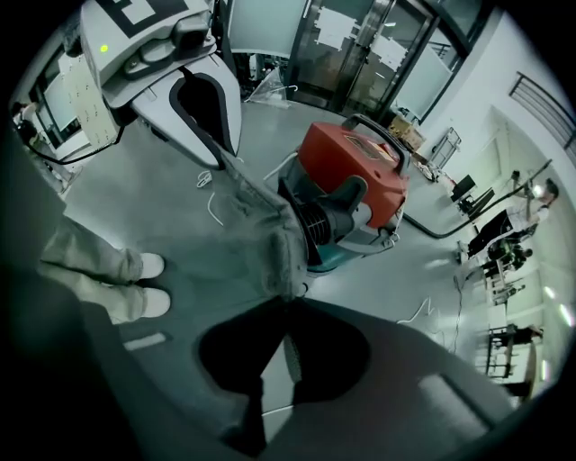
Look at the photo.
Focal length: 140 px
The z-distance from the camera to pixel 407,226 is 0.811 meters.
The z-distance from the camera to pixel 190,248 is 0.461 meters.
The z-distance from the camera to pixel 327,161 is 0.168 meters.
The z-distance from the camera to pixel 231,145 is 0.115 meters.
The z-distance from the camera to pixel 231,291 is 0.429 meters.
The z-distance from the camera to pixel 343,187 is 0.143 meters.
